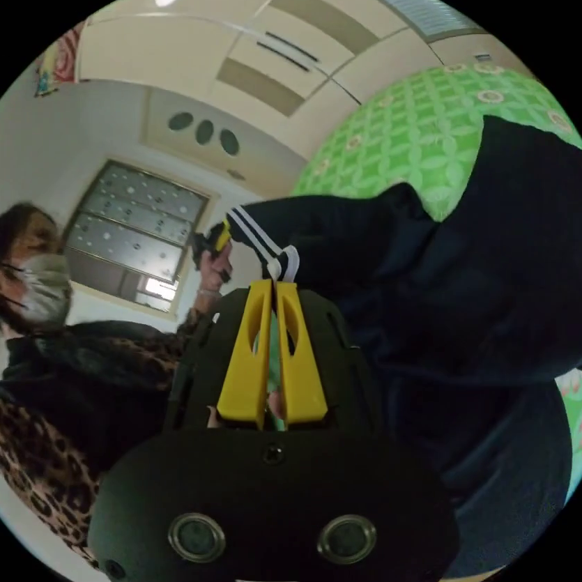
depth to the point at [347, 441]: 44 millimeters
Distance (the point at [234, 447], the point at [342, 445]): 31 millimeters
the point at [314, 435] depth estimate: 46 millimeters
the point at [280, 440] depth (from camera): 44 millimeters
